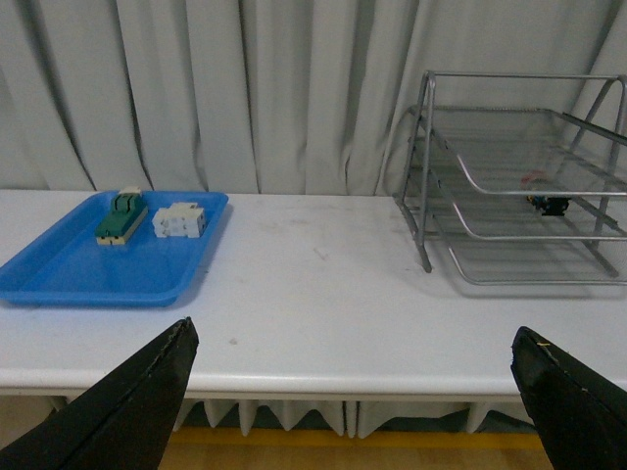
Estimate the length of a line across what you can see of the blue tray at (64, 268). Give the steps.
Real span: about 26.2 cm
Opposite edges: (24, 249), (205, 249)
Span in the image = 205 - 24 = 181 px
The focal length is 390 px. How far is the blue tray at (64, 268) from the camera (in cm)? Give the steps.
Depth = focal length * real span / span in the image = 390 * 26.2 / 181 = 56.5 cm
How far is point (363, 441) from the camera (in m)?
1.162
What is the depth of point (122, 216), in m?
0.661
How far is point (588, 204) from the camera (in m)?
0.644
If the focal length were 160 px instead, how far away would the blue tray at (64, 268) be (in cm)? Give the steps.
Depth = focal length * real span / span in the image = 160 * 26.2 / 181 = 23.2 cm
